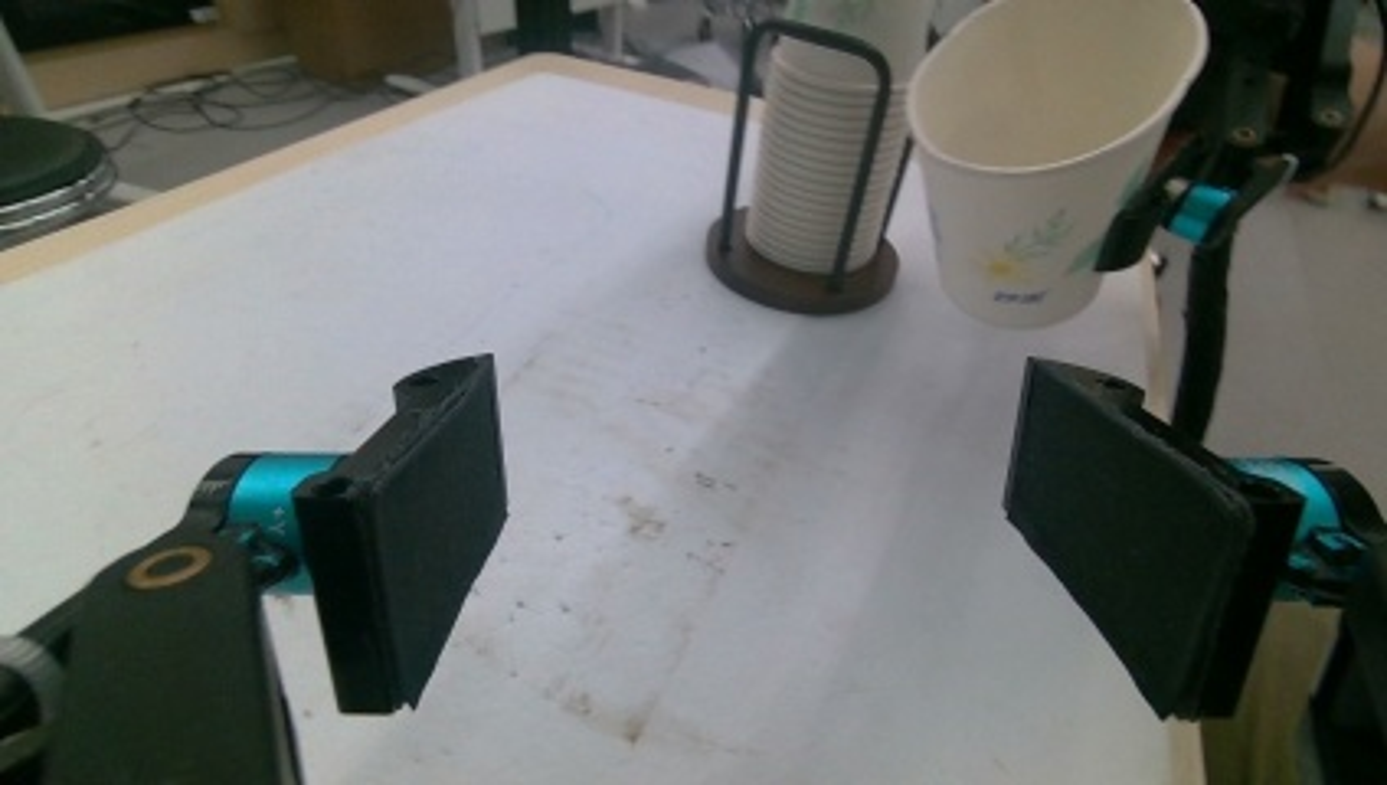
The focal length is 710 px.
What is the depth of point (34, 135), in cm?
93.3
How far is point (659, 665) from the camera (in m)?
0.214
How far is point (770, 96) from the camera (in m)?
0.342
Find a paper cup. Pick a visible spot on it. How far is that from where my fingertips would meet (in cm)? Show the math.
Where the fingertips would meet: pixel (754, 439), depth ≈ 11.4 cm
Paper cup: pixel (1051, 83), depth ≈ 21.4 cm
Forward = object depth - fingertip depth = 21.4 - 11.4 = 10.0 cm
Right of the fingertips ≈ 9.9 cm
Down from the fingertips ≈ -10.1 cm
Total distance = sqrt(forward^2 + right^2 + down^2) = sqrt(10.0^2 + 9.9^2 + (-10.1)^2) = 17.3 cm
